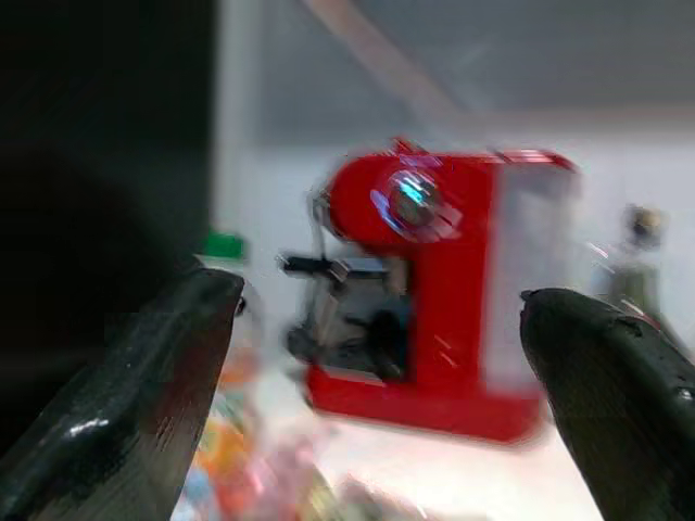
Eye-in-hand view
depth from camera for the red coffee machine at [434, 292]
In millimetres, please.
420 mm.

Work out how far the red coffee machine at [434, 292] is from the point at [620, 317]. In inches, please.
14 in.

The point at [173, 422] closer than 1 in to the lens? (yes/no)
No.

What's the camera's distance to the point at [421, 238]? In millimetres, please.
421 mm.

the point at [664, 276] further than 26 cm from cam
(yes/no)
Yes.

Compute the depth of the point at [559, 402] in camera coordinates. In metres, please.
0.09 m.

